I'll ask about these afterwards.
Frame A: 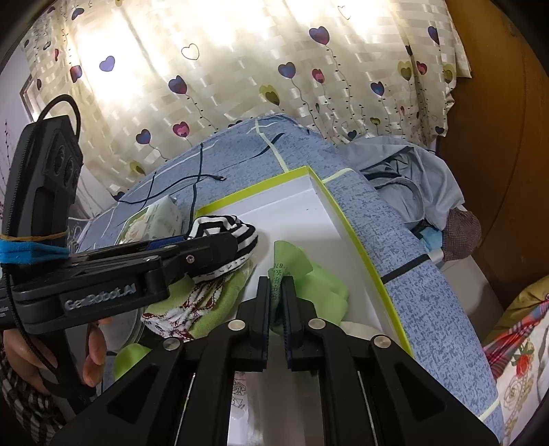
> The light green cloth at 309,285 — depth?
5.3 inches
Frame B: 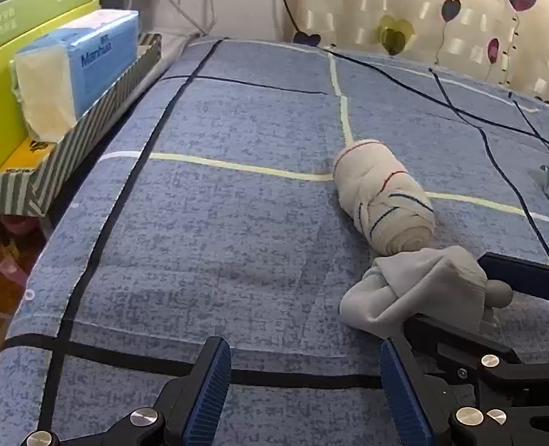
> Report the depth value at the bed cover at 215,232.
8.5 inches
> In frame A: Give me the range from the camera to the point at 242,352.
2.7 inches
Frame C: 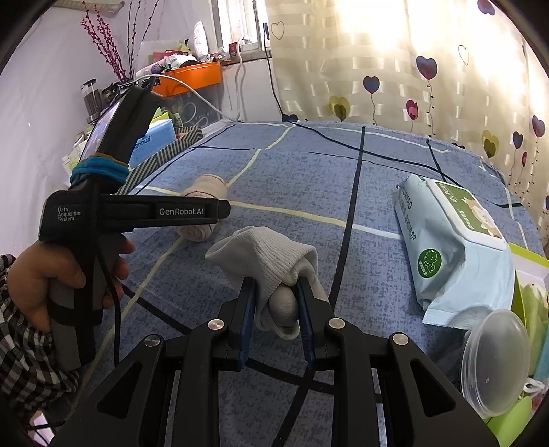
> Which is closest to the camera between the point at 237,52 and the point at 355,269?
The point at 355,269
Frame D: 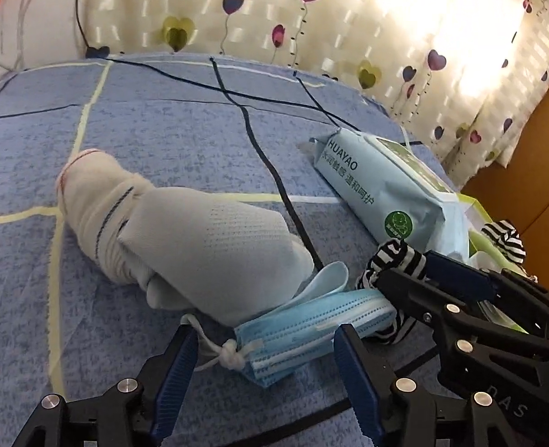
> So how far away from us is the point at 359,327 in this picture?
4.9 inches
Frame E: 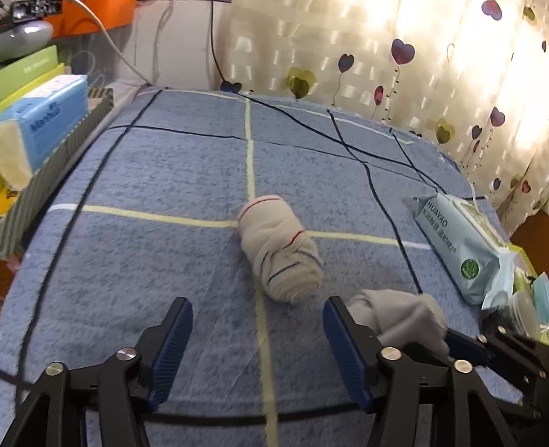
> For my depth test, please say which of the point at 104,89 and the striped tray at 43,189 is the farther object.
The point at 104,89
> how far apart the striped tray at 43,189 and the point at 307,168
12.0 inches
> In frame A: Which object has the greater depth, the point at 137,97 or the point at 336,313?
The point at 137,97
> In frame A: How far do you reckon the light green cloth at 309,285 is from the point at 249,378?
3.5 inches
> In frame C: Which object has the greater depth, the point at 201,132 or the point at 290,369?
The point at 201,132
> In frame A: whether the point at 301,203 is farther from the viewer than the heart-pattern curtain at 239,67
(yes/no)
No
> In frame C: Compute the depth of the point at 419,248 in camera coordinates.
5.7 inches
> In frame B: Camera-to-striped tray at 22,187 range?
7.8 inches
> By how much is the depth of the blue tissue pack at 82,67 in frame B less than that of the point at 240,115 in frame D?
2.1 inches
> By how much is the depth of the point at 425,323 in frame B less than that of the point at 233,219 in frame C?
3.5 inches
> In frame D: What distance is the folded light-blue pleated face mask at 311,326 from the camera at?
4.6 inches
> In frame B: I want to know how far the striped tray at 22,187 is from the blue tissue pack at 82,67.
4.3 inches
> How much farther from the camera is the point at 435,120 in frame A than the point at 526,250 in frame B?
10.3 inches
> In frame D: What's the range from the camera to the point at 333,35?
18.8 inches
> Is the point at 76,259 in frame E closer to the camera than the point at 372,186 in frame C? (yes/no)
Yes
